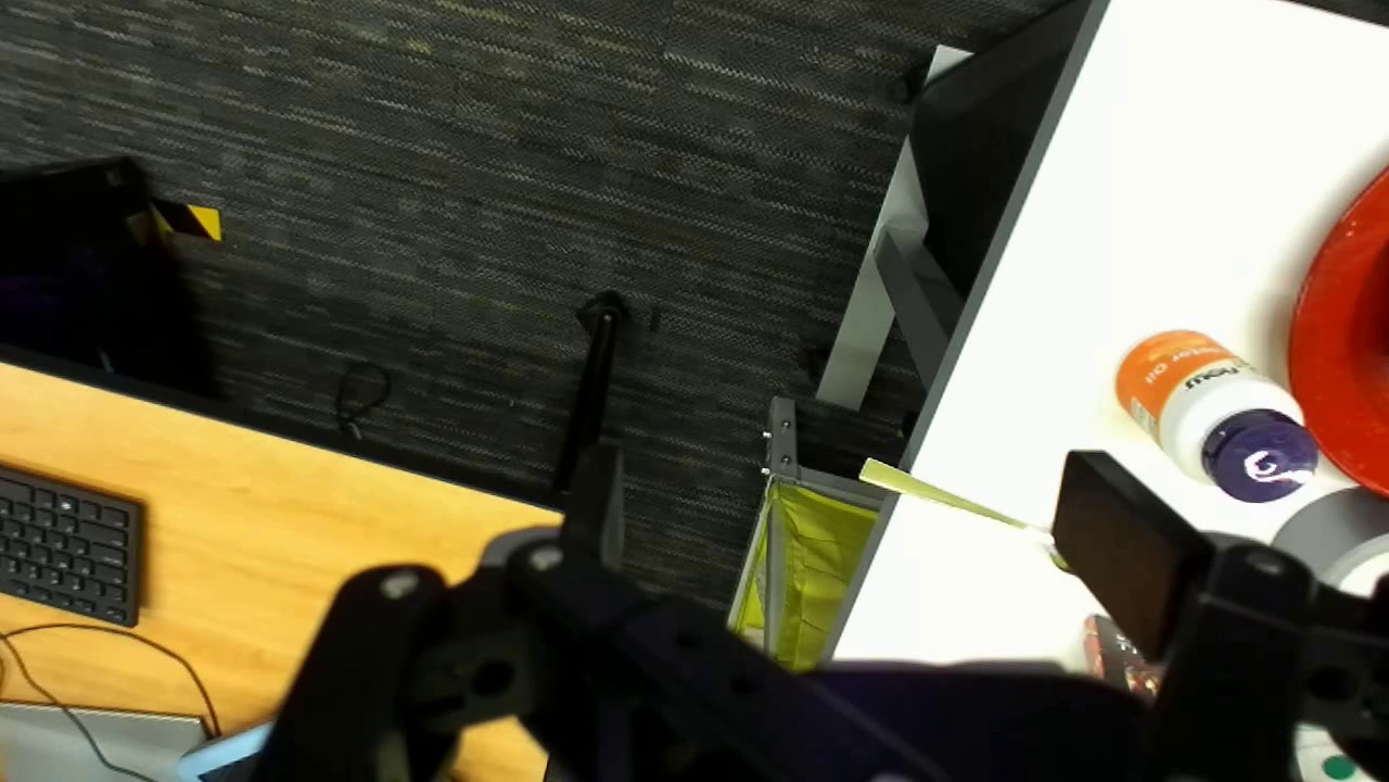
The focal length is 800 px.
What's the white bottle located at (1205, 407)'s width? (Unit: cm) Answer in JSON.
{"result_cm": 6.5}
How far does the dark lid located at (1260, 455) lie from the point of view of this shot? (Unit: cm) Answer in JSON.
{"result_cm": 40.9}
